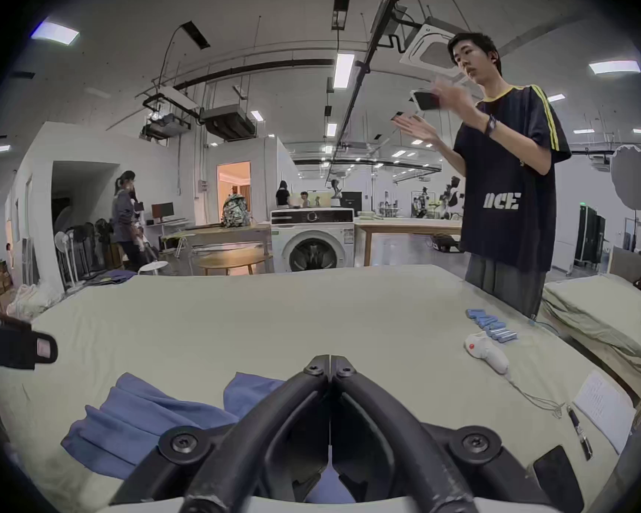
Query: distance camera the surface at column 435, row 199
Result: 594 cm
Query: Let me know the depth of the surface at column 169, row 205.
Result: 466 cm
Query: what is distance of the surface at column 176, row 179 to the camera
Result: 509 cm
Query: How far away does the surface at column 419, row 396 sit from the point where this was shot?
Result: 29 cm
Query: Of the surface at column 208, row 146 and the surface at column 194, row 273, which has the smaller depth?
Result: the surface at column 194, row 273
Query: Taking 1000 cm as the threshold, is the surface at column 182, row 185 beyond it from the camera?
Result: nope
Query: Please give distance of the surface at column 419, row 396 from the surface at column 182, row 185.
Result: 684 cm
